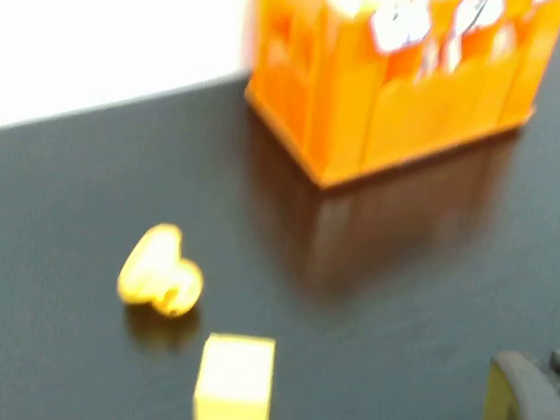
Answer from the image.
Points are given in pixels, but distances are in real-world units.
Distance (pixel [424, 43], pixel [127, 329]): 28.2 cm.
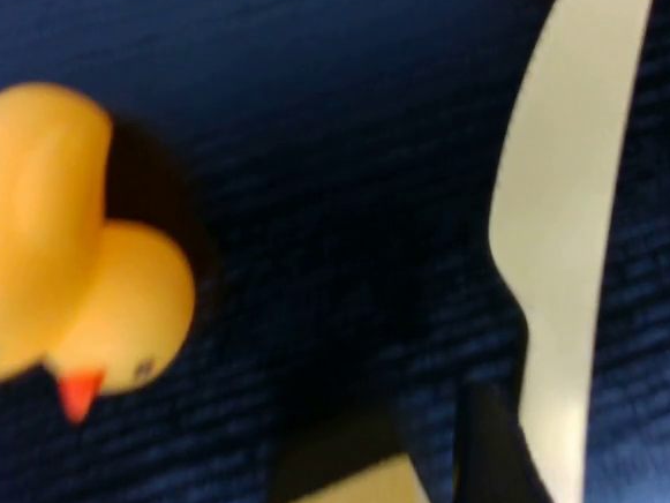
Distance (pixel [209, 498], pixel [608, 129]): 12.5 cm.
